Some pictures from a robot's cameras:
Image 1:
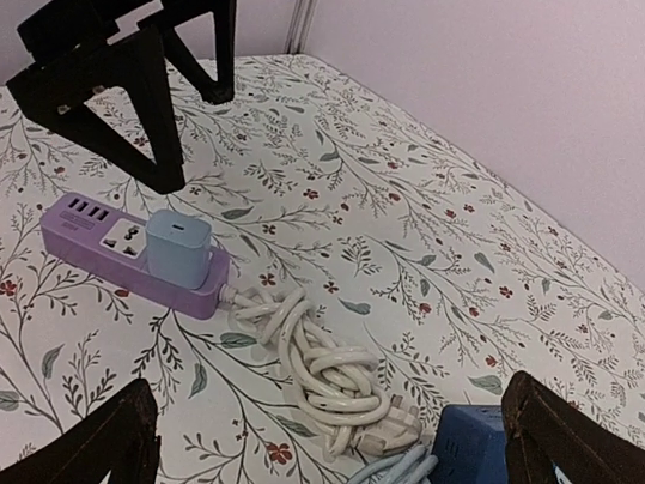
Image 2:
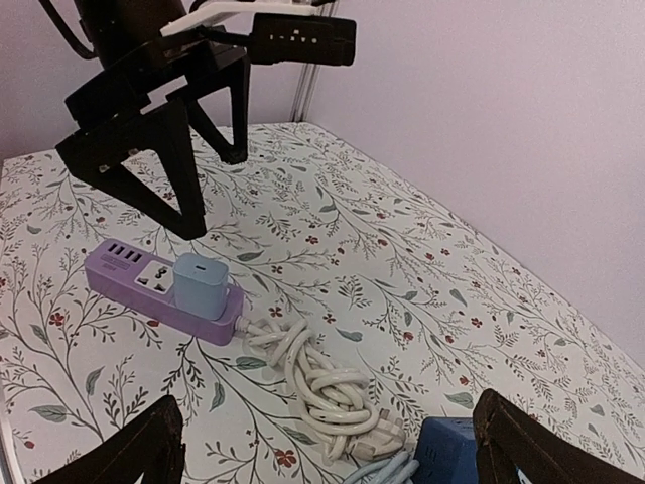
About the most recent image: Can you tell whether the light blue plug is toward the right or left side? left
